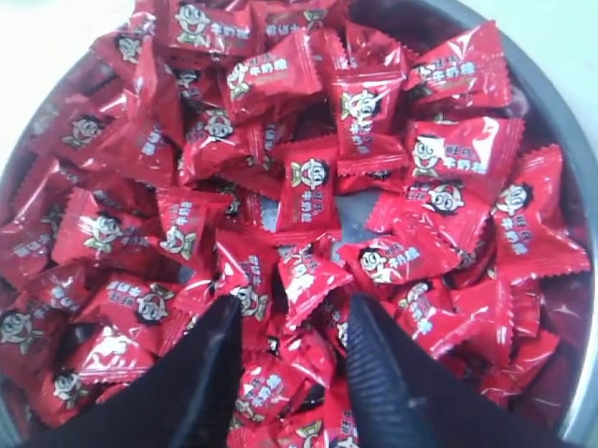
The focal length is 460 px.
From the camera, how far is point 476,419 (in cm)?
6.6

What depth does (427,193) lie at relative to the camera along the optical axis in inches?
6.84

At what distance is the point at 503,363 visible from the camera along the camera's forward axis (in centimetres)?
15.7

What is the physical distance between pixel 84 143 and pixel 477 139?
15.3cm

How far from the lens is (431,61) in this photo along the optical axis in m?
0.170

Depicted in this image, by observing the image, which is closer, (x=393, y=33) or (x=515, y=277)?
(x=515, y=277)

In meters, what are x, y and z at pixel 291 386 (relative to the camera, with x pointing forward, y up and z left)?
(0.176, -0.069, 0.002)

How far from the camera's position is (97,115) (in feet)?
0.631

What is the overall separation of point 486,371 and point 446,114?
3.72 inches

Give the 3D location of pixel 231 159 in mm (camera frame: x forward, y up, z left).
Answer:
(178, 17, 26)

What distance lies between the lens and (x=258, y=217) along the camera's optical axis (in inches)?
7.81

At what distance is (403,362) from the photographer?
84 millimetres

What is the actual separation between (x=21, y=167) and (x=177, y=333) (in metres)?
0.091

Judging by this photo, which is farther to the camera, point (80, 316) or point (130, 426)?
point (80, 316)

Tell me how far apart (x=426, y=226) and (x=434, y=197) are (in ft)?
0.038

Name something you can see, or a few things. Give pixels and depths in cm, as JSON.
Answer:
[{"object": "red candies", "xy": [308, 187], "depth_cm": 18.8}]

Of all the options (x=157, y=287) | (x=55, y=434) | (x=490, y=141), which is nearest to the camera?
(x=55, y=434)

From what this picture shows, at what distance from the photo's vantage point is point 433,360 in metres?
0.085
